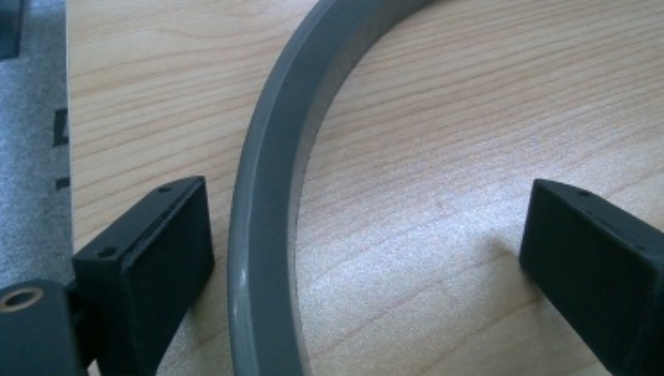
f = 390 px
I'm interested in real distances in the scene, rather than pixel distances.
The distance separating the point at (330, 246) and the point at (74, 192) is roughly 7.6 cm.
In the comparison between the point at (104, 140) and the point at (553, 351), the closer to the camera is the point at (553, 351).
In camera coordinates, the point at (534, 2) has a depth of 14.9 cm.
A string stretched from the point at (541, 181) to the point at (104, 140) would measure 12.3 cm.
